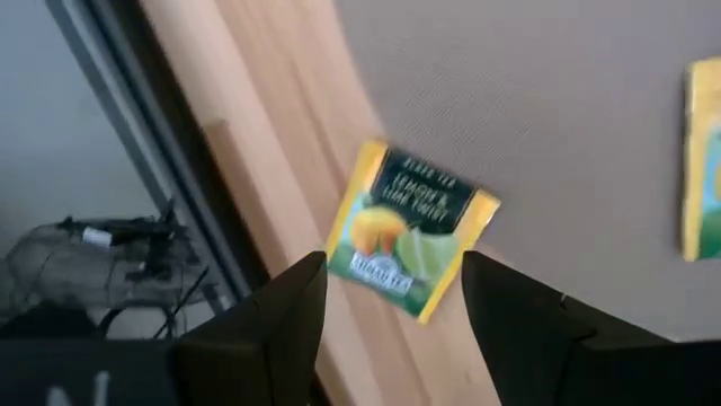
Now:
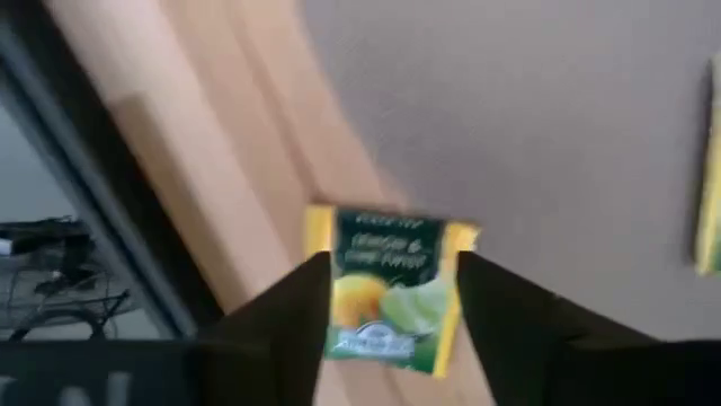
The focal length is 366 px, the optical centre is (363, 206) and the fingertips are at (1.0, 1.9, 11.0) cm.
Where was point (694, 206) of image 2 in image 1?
[677, 200]
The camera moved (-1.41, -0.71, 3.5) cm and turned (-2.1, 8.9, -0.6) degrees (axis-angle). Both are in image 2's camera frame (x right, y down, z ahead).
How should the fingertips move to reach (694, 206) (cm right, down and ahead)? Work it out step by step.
Match in image 1: (677, 200)
Lens distortion: small
With the camera's turn undone = (677, 200) rotated by (2.1, -8.9, 0.6) degrees = (590, 191)
Disparity in x = 590 - 694 = -104 px
Pixels from centre = 590 - 363 = 227 px
Depth = (focal length * move right - pixels from centre * move ahead) / disparity = (366 * (-1.41) - 227 * 3.5) / (-104) = (-516.06 - 794.5) / (-104) = -1310.56 / (-104) = 12.6 cm
Right of the camera ~ 11.6 cm
Down from the camera ~ 0.0 cm
From the fingertips = (right, down, depth) - fingertips = (11.6, 0.0, 12.6) - (1.0, 1.9, 11.0) = (10.6, -1.9, 1.6) cm
Is that point where the fingertips would close? no
